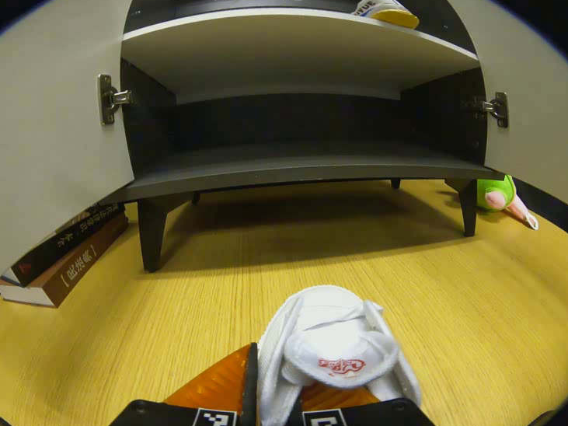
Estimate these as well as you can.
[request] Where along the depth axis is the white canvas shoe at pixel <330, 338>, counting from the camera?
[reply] It's roughly 5.1 inches from the lens.
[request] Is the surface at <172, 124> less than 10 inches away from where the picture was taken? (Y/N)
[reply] N.
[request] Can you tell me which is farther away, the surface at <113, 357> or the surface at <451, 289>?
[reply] The farther one is the surface at <451, 289>.
